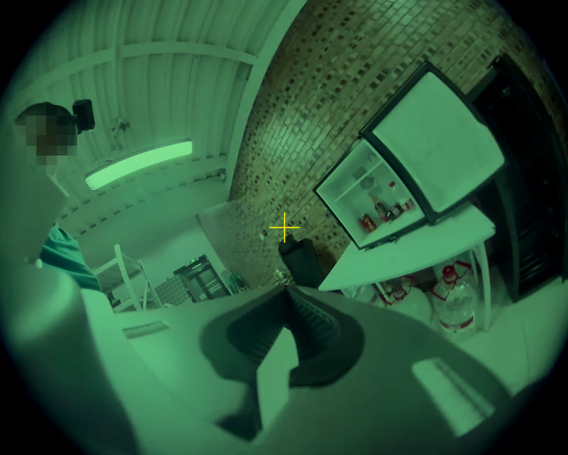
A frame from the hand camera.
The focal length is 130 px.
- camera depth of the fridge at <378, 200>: 664mm
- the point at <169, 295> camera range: 1740mm
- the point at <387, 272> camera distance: 391mm
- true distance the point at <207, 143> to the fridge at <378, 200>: 2164mm
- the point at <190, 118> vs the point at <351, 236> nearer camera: the point at <351, 236>
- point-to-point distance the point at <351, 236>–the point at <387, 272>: 306mm
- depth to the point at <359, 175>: 693mm
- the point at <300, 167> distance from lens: 1102mm
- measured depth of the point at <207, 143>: 1604mm
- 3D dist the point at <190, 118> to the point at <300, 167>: 1442mm
